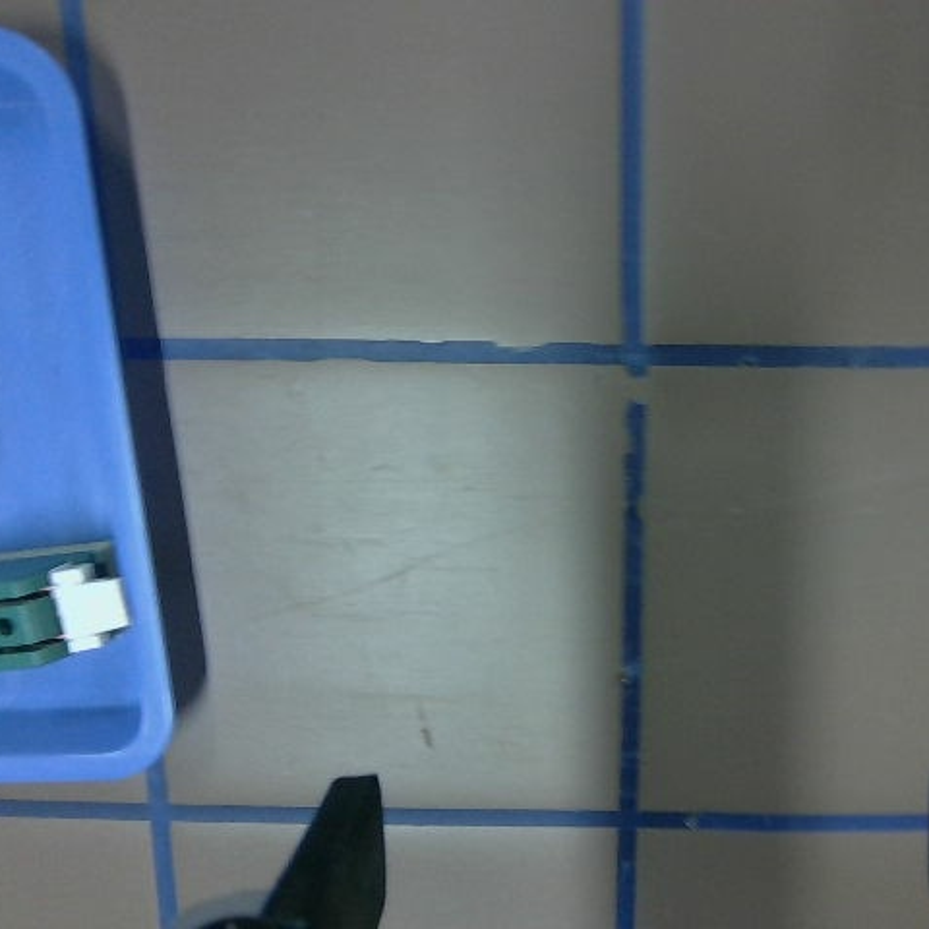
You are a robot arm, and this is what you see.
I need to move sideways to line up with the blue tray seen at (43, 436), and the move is 10.3 inches to the left.
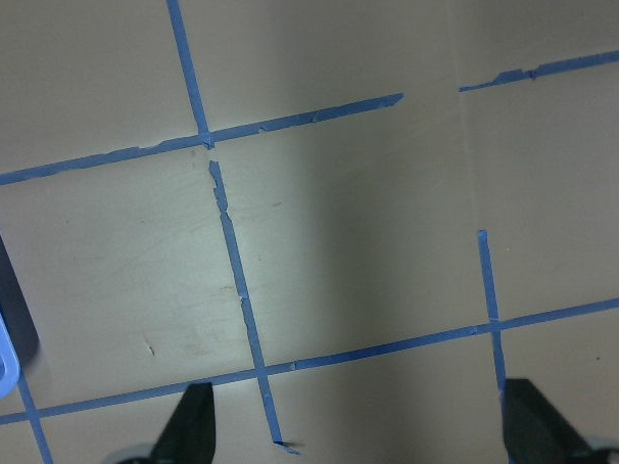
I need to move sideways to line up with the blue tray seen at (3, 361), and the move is 12.2 inches to the left.
